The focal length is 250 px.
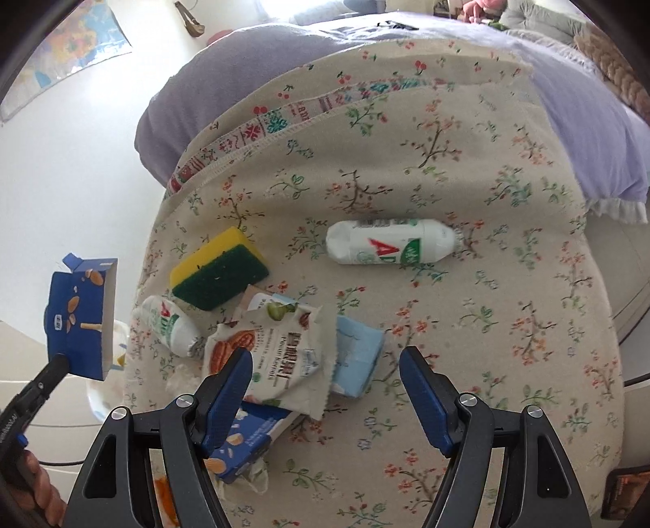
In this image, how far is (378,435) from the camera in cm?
16.3

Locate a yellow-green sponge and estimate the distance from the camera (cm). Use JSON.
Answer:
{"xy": [219, 267], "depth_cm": 20.6}

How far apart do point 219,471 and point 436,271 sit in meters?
0.23

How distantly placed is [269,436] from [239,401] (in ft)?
0.24

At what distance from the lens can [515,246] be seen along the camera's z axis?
0.19m

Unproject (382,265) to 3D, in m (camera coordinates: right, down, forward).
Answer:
(0.051, -0.018, 0.223)

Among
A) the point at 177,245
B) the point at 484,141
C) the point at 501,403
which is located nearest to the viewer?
the point at 501,403

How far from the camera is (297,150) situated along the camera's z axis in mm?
185

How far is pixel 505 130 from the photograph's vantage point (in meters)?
0.17

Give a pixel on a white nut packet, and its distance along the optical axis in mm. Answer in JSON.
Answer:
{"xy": [276, 358], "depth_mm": 158}

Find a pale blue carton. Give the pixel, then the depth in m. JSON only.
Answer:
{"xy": [358, 358], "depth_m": 0.159}

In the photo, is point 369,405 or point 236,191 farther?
point 236,191

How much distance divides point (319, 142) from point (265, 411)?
0.21 m

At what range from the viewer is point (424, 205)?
18.8 centimetres

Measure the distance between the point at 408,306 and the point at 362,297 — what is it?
0.132ft

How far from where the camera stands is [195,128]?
7.64 inches

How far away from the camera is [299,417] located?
0.18 m

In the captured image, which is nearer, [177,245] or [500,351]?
[500,351]

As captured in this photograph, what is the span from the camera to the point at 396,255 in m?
0.20

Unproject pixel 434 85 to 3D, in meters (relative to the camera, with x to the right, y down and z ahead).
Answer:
(0.096, -0.179, 0.155)
